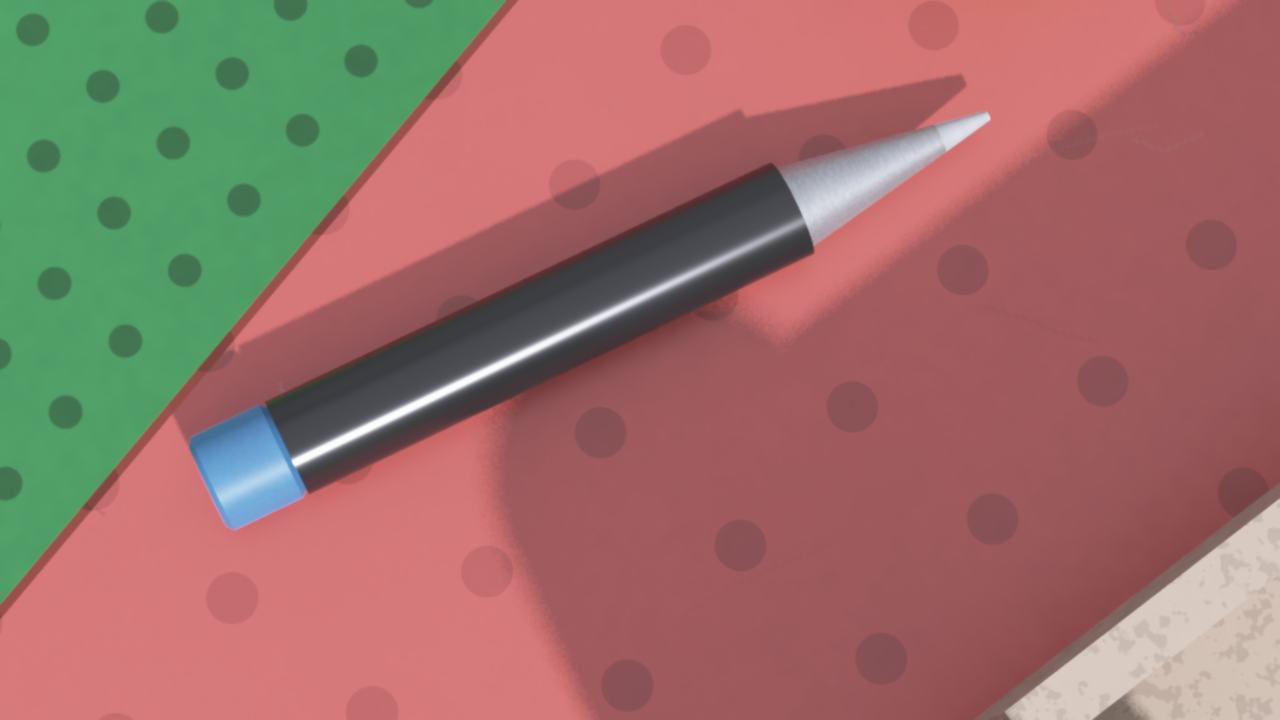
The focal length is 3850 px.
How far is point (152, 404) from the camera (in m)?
1.339
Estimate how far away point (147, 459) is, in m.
0.639
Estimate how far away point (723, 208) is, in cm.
63.1
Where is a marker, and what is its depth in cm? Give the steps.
Location: (549, 323)
Endpoints: (206, 486), (987, 114)
Size in pixels = √((987 − 206)² + (486 − 114)²) = 865 px
True size ≈ 14.3 cm
Depth = focal length × true size / size in pixels = 3850 × 14.3 / 865 = 63.6 cm
